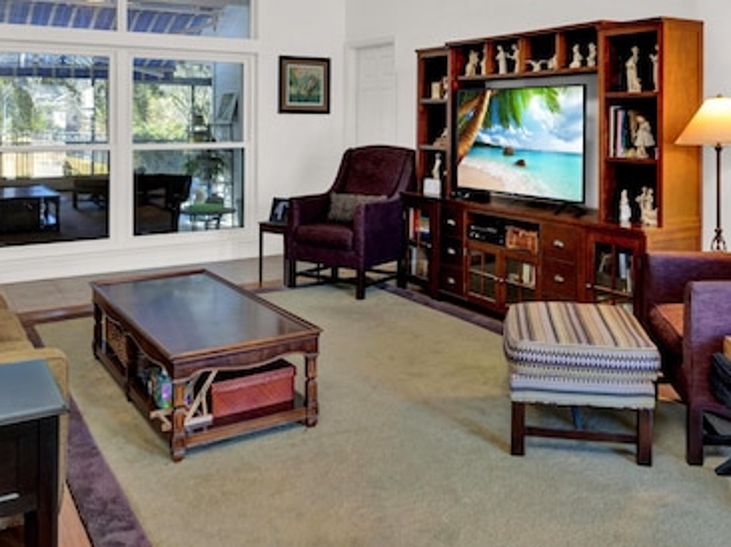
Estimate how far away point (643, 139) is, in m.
3.996
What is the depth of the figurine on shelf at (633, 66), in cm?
406.2
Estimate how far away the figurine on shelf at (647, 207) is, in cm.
395.6
